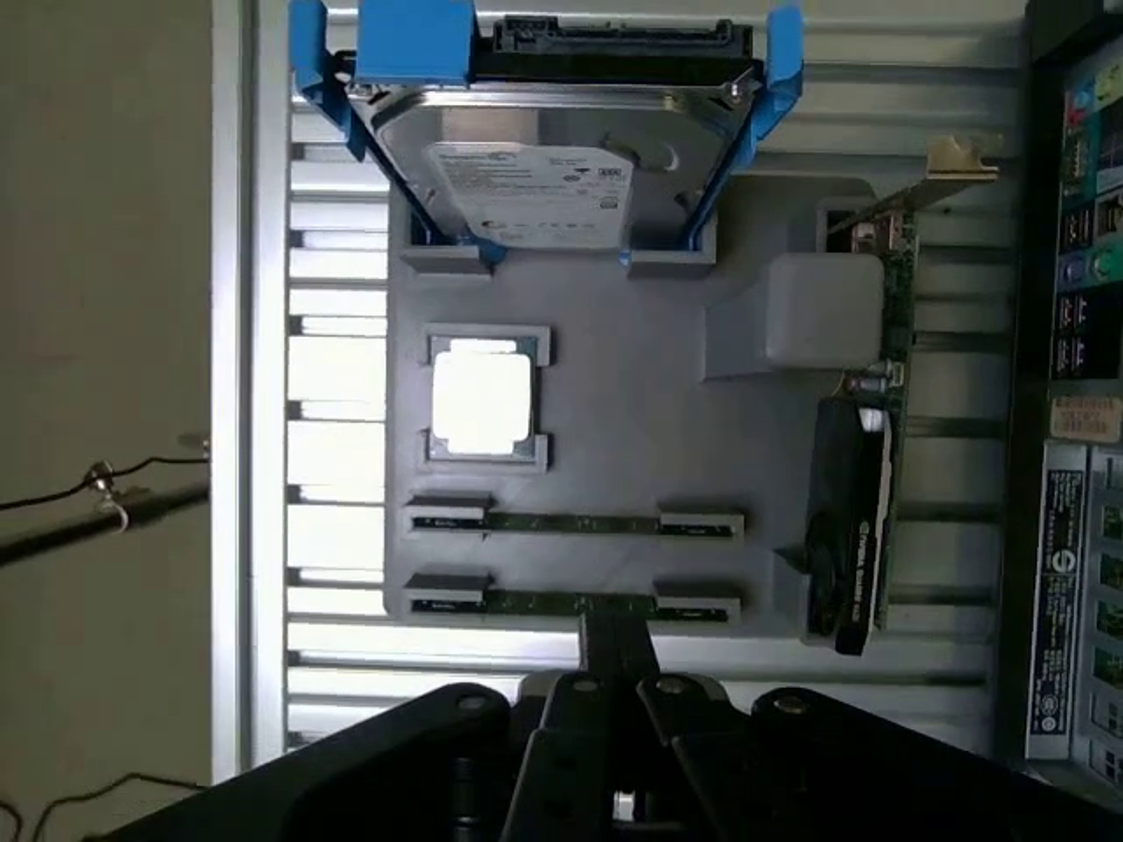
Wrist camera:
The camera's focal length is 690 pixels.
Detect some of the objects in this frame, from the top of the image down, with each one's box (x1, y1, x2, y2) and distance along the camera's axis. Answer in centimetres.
- silver hard drive: [356, 79, 758, 249]; 20.4 cm
- black graphics card: [804, 396, 891, 656]; 24.3 cm
- green RAM module: [412, 512, 735, 539]; 30.8 cm
- green RAM module: [412, 589, 728, 623]; 30.7 cm

